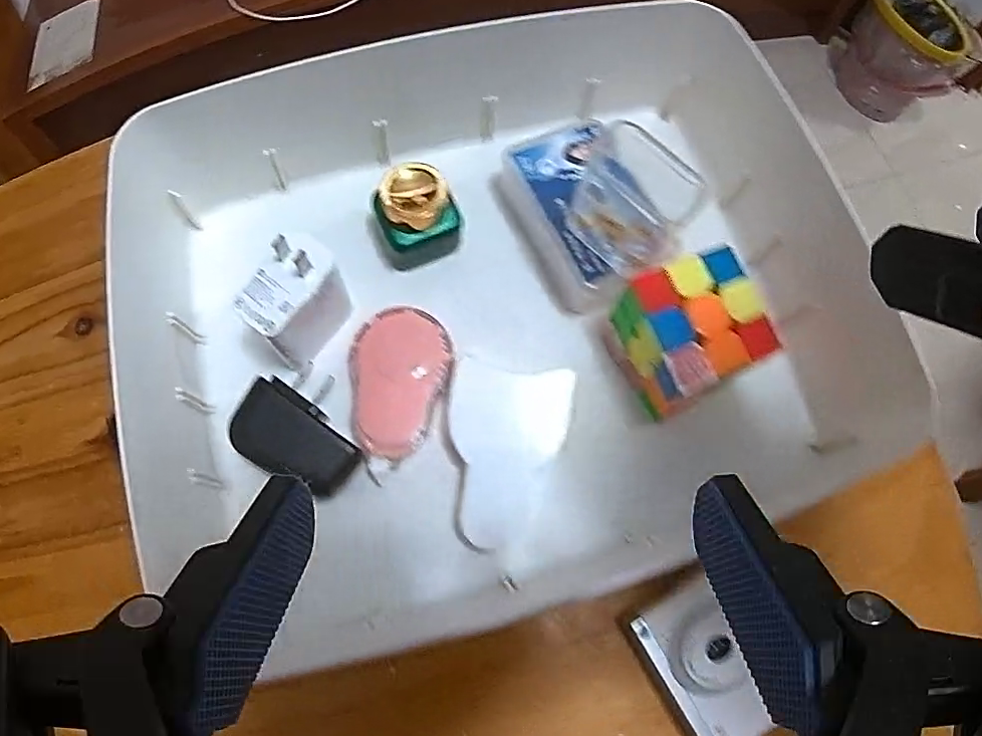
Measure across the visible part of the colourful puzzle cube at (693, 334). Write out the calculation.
Actual size ≈ 5.3 cm
Edge pixels: (655, 269), (720, 380)
Size in pixels = √((720 − 655)² + (380 − 269)²) = 129 px
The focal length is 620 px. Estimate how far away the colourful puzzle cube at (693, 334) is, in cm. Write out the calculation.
Depth = focal length × actual size ÷ size in pixels = 620 × 5.3 ÷ 129 = 25.5 cm
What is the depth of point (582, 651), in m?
0.245
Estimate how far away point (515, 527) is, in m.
0.248
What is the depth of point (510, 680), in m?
0.239
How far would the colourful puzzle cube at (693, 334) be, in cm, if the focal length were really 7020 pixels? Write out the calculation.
Depth = focal length × actual size ÷ size in pixels = 7020 × 5.3 ÷ 129 = 288.4 cm
